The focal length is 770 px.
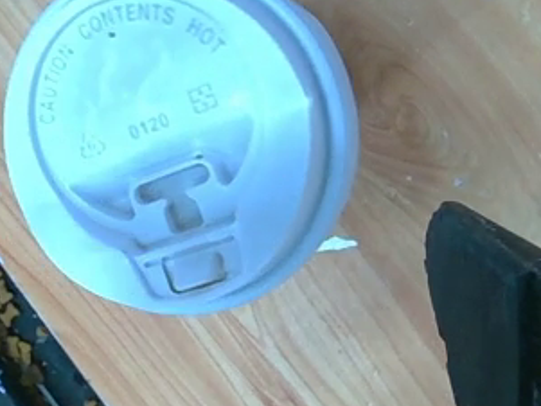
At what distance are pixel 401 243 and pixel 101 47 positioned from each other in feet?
0.459

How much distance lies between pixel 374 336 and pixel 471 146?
0.077 m

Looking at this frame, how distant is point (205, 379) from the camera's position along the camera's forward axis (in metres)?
0.306

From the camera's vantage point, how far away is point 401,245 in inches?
10.91

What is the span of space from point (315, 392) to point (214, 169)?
0.144 meters

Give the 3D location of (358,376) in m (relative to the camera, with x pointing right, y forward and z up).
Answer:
(0.032, 0.292, -0.062)

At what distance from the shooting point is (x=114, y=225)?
0.608ft

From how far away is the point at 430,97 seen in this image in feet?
0.864

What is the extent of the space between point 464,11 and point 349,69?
0.140 feet

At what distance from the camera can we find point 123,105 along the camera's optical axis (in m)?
0.181

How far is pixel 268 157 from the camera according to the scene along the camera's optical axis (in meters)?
0.174

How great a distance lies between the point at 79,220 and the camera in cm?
18.5

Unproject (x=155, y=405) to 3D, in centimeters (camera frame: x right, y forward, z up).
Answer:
(-4.6, 31.3, -7.9)

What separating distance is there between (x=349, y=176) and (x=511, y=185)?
10.1 cm

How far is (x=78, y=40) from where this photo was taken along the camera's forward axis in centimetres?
17.8

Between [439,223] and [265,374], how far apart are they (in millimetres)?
172

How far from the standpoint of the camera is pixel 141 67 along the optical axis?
177 mm

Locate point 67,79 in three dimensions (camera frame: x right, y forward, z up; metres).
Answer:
(-0.049, 0.182, 0.030)
